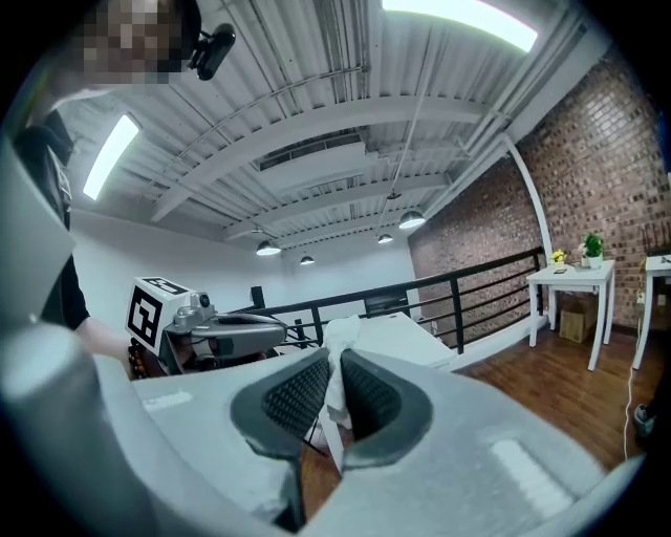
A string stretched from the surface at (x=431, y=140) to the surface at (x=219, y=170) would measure 3.10 metres.
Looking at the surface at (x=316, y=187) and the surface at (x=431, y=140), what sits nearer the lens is the surface at (x=431, y=140).
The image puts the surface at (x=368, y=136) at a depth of 1.84 metres.
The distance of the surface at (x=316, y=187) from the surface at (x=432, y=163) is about 2.44 metres.
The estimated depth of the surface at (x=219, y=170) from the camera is 1.49 metres.
